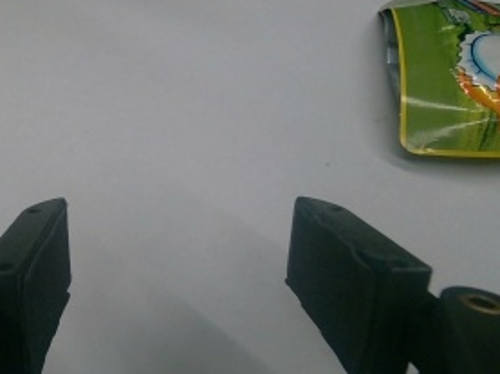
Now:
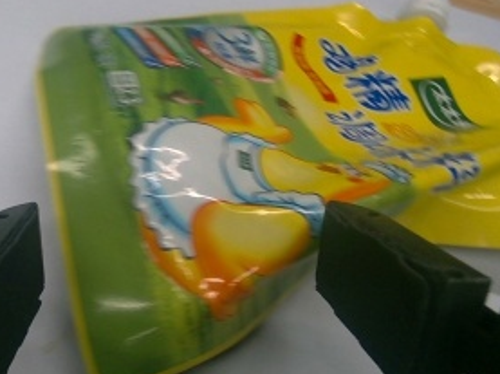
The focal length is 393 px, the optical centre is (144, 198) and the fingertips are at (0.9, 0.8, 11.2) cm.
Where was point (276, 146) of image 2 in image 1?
out of view
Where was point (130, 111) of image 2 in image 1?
[463, 24]
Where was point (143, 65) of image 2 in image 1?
[474, 12]
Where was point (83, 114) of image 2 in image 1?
[427, 24]
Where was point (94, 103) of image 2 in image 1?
[435, 20]
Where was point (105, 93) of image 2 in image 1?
[444, 16]
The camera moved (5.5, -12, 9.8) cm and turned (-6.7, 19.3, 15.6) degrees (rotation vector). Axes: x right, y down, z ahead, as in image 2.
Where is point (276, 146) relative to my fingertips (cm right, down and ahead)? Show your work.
Match in image 1: out of view, so can't triangulate
Depth by eye: about 10.0 cm
Right of the camera = (x - centre x) * depth / focal length = (276 - 144) * 10.0 / 393 = 3.4 cm
Down from the camera = (y - centre y) * depth / focal length = (146 - 198) * 10.0 / 393 = -1.3 cm
Offset = (right, down, depth) - fingertips = (3.4, -1.3, 10.0) - (0.9, 0.8, 11.2) = (2.5, -2.1, -1.2) cm
If I closed now, would that point be between the fingertips? no
